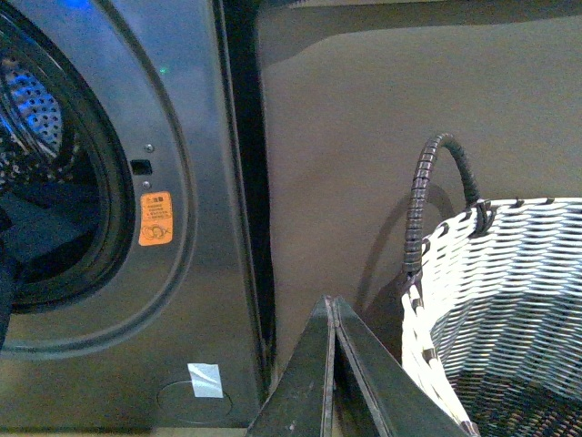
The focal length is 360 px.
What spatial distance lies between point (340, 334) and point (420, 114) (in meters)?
0.289

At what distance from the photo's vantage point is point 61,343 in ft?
1.547

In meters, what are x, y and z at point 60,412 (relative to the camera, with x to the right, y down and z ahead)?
(-0.349, 0.287, 0.541)

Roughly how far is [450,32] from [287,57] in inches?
5.25

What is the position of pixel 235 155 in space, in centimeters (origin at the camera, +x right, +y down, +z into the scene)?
(-5.3, -6.4, 34.1)

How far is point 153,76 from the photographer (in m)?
0.300

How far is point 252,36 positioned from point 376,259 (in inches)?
10.12

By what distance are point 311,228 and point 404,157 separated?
12.0 cm

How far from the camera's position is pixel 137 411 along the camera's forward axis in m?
0.530

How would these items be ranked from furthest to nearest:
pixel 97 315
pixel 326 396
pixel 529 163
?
pixel 97 315
pixel 529 163
pixel 326 396

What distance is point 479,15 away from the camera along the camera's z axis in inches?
11.16

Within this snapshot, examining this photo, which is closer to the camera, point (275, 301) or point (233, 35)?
point (233, 35)

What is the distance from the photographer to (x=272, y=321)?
1.603ft

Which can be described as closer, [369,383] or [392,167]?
[369,383]

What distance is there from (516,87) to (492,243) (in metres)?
0.142

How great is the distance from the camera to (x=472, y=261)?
355 millimetres

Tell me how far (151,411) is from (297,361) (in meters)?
0.557

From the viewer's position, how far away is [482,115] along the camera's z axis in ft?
1.048

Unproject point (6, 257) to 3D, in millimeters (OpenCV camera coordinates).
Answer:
(-326, 39, 411)

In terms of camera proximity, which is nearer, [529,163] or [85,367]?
[529,163]

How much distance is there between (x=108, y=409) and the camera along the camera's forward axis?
0.531 m

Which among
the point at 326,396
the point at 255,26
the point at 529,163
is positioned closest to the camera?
the point at 326,396

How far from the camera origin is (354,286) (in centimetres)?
42.7
